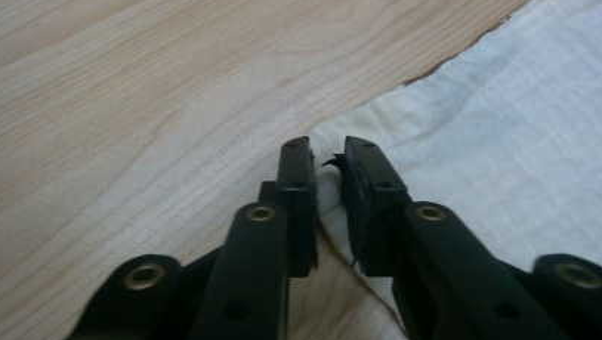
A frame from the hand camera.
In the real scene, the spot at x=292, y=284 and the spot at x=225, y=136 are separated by 5.7 cm, point to point.
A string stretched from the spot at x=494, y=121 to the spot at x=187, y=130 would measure 11.6 cm.
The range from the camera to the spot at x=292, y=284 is 10.3 cm.
